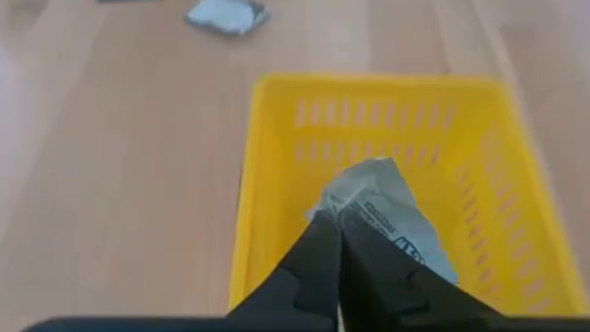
<question>Check: the yellow tray at (501, 172) nearer than 10 centimeters to camera? True or false?</question>
<answer>false</answer>
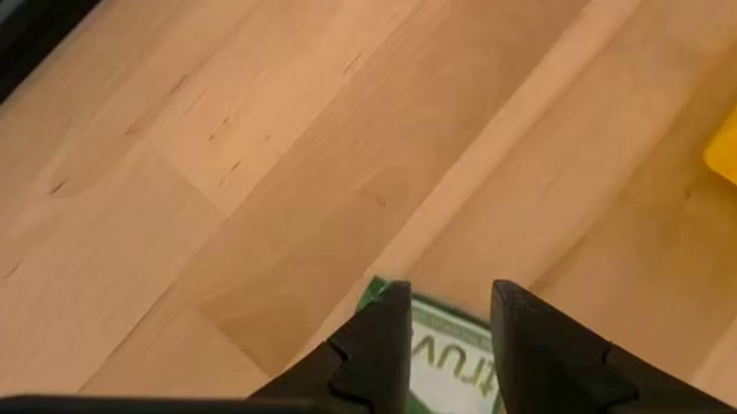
<question>Check: pixel (439, 110) nearer than 32 centimeters to camera? True or false?</question>
<answer>true</answer>
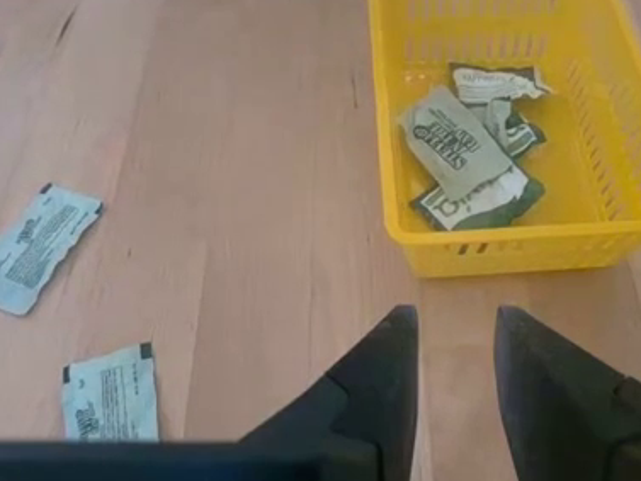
<question>Check: the tray at (539, 102) nearer than 50 centimeters to camera? True or false?</question>
<answer>true</answer>
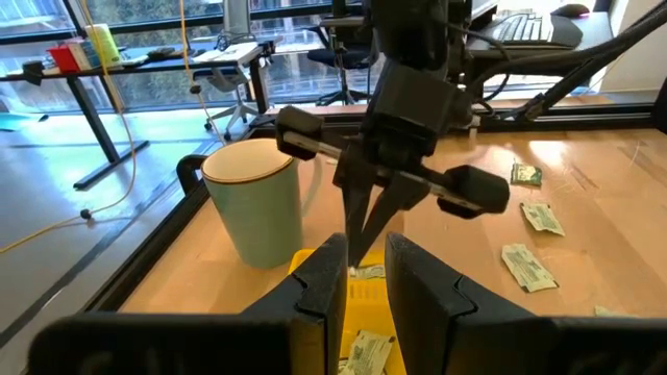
<question>Check: the white mug at (261, 198) nearer than 20 centimeters to camera? True or false?</question>
<answer>false</answer>
